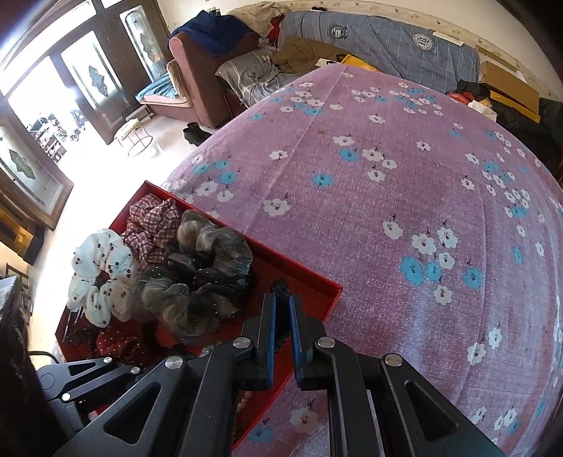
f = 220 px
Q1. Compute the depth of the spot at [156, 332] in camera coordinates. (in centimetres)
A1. Estimated at 15.9 cm.

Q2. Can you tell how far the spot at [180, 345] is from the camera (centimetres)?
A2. Close to 14.8 cm.

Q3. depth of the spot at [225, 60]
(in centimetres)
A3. The spot at [225, 60] sits about 121.8 cm away.

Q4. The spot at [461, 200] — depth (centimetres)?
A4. Maybe 19.1 cm.

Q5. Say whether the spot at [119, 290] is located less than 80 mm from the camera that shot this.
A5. no

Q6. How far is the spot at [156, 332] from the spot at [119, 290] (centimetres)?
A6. My estimate is 5.2 cm.

